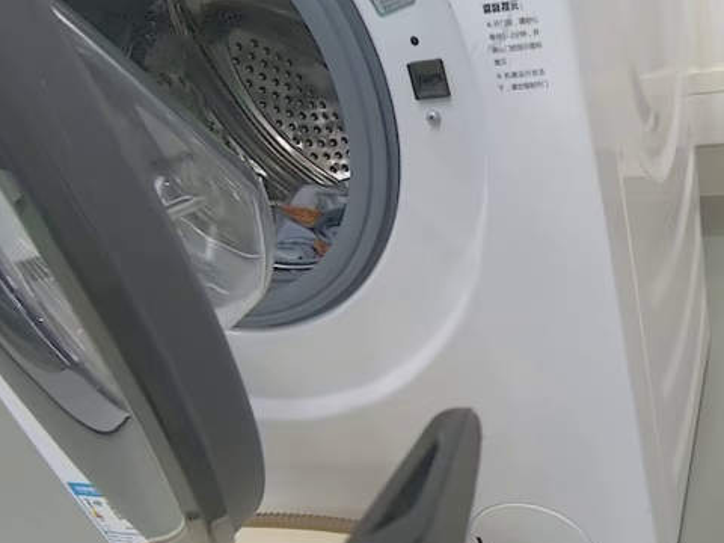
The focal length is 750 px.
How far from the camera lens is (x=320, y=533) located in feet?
1.940

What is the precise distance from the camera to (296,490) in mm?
646

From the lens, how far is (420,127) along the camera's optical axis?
44.6 centimetres

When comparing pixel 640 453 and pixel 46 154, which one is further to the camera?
pixel 640 453

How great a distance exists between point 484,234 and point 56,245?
9.50 inches

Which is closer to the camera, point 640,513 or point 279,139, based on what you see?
point 640,513

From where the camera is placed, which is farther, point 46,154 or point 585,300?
point 585,300

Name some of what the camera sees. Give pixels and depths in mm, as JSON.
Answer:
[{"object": "steel drum", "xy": [272, 85], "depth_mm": 810}]

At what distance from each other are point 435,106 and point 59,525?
74.4cm

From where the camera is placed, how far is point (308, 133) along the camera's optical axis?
828 mm

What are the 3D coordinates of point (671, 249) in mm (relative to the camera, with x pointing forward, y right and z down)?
(572, 247, -20)

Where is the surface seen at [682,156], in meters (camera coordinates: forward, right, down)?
(0.633, 0.283, -0.108)

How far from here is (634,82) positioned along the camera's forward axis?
1.546 feet

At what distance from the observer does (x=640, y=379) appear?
1.511ft

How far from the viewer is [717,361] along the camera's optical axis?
0.809 metres

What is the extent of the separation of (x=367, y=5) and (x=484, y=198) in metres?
0.121

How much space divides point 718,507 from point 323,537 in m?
0.346

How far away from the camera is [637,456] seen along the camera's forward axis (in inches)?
18.58
